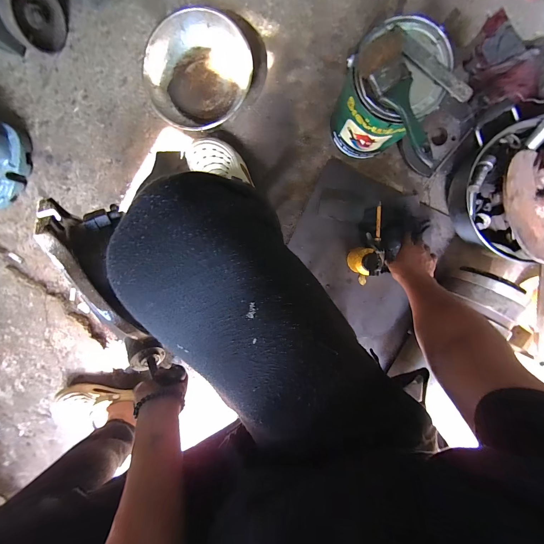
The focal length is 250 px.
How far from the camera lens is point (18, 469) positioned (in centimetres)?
79.1

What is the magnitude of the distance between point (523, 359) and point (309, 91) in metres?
0.771

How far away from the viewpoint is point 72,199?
68.0 centimetres

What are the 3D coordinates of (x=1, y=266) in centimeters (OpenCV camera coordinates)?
(-73.4, -1.7, 69.1)

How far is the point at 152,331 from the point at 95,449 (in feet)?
1.487

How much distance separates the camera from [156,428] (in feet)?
1.189

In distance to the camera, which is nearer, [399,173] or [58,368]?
[399,173]

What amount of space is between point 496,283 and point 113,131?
96.7 cm

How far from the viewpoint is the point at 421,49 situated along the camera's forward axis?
0.403 metres

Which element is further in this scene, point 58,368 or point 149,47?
point 58,368

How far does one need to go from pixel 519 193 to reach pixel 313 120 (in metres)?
0.470

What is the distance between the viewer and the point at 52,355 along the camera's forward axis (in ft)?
2.354

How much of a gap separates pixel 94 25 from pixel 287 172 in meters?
0.616

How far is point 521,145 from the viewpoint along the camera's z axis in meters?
0.557

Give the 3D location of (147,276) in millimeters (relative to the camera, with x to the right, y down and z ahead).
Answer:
(-94, 3, 191)

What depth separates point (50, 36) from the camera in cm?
61.3

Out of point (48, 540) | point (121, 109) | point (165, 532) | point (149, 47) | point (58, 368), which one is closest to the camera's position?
point (165, 532)

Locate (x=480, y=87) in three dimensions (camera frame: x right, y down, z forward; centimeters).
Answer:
(50.6, -44.8, 59.4)

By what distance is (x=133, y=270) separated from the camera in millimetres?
183

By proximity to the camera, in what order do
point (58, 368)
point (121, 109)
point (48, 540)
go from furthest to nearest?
point (58, 368)
point (121, 109)
point (48, 540)

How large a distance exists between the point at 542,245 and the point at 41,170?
119.2cm

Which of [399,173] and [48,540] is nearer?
[48,540]

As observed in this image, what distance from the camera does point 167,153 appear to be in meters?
0.657
